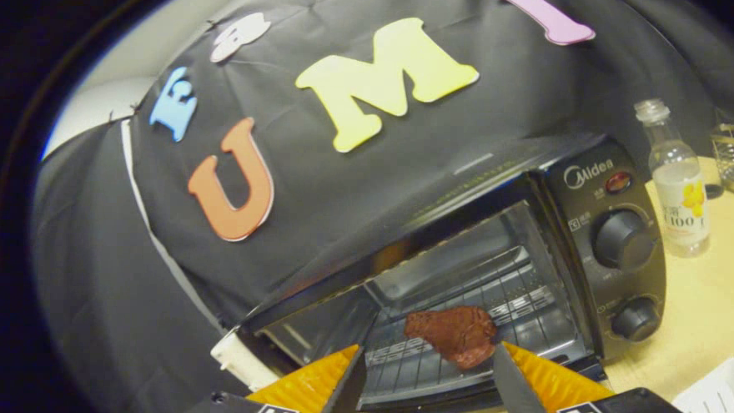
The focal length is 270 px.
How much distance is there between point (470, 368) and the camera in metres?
0.19

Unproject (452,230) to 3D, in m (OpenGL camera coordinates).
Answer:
(0.045, -0.014, -0.136)

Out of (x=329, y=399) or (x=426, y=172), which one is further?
(x=426, y=172)

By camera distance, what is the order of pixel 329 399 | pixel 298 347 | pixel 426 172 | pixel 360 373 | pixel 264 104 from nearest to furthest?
1. pixel 329 399
2. pixel 360 373
3. pixel 298 347
4. pixel 426 172
5. pixel 264 104

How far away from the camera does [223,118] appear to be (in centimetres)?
65.3

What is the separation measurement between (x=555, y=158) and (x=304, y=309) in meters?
0.20

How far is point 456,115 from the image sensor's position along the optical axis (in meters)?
0.50

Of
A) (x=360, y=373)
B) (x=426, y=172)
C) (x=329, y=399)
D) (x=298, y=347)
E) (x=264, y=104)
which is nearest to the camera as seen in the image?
(x=329, y=399)

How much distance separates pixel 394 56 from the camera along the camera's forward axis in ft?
1.73

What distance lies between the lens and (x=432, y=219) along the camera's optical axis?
5.51 inches

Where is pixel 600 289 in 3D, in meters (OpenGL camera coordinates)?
(0.138, -0.052, -0.107)

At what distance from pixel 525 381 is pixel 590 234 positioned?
93 mm

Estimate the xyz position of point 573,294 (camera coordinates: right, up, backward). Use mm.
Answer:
(129, -60, -124)

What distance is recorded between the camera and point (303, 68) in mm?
595

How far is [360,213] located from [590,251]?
1.588ft

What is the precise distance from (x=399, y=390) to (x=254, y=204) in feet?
1.87

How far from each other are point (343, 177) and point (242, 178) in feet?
0.93

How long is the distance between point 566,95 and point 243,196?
2.625 ft

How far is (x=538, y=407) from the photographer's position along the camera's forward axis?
52mm

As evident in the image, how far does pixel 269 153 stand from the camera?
61.7cm

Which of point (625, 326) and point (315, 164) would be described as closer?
point (625, 326)

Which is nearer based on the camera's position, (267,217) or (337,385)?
(337,385)

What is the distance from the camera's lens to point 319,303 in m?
0.18
